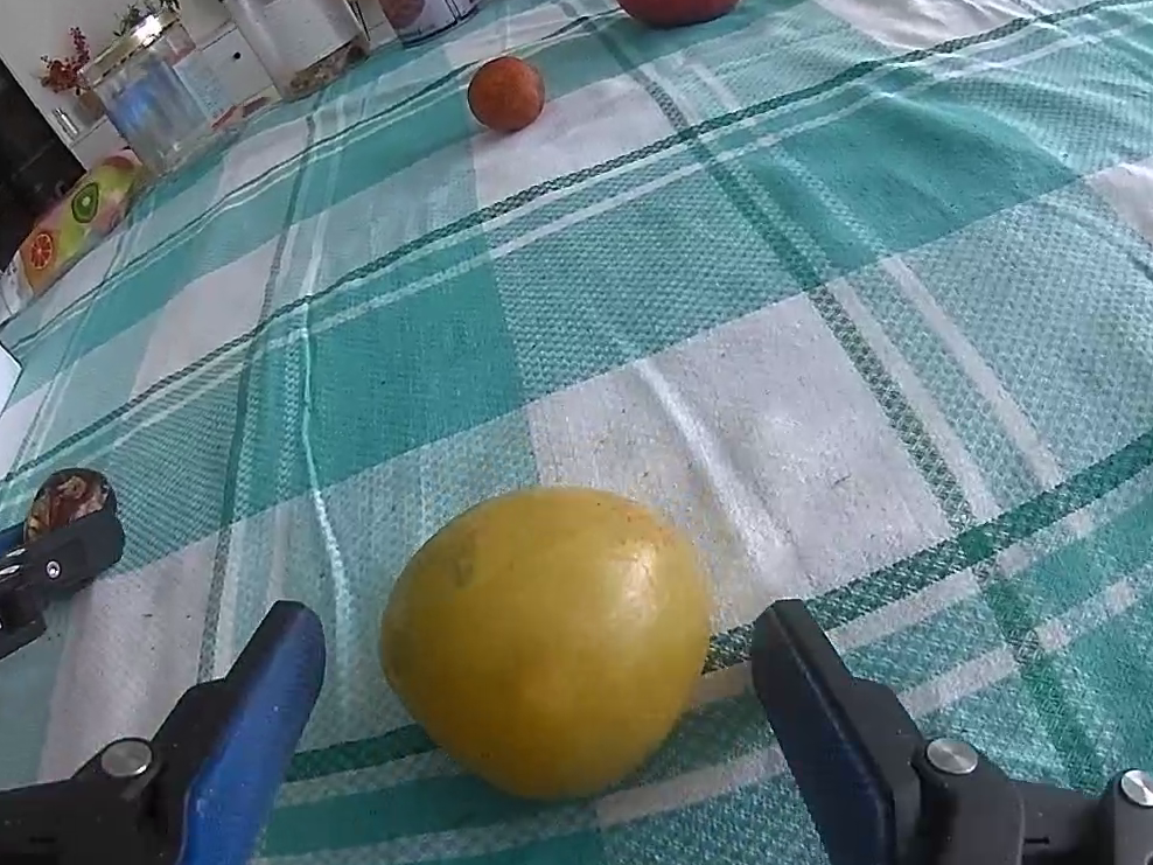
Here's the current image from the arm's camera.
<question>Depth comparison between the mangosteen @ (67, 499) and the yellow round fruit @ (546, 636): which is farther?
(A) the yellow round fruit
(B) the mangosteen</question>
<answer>B</answer>
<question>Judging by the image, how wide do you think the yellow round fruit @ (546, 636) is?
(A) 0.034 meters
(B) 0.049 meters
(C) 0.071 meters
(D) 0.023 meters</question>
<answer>B</answer>
